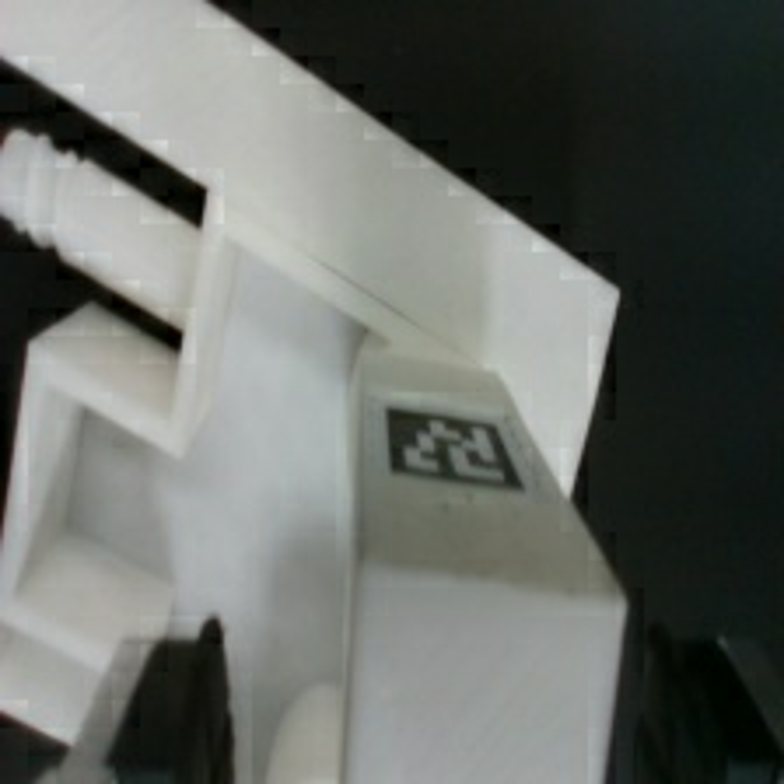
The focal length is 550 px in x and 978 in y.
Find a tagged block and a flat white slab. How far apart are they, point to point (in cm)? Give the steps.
Tagged block: pixel (474, 561), depth ≈ 6.6 cm
Flat white slab: pixel (386, 246), depth ≈ 12.6 cm
Offset in the image plane ≈ 3.2 cm
Depth offset = 12.6 - 6.6 = 6.0 cm
Straight-line distance = √(offset in the image plane² + depth offset²) = √(3.2² + 6.0²) = 6.8 cm
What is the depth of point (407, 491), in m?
0.077
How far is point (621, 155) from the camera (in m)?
0.156
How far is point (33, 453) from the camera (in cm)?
12.9
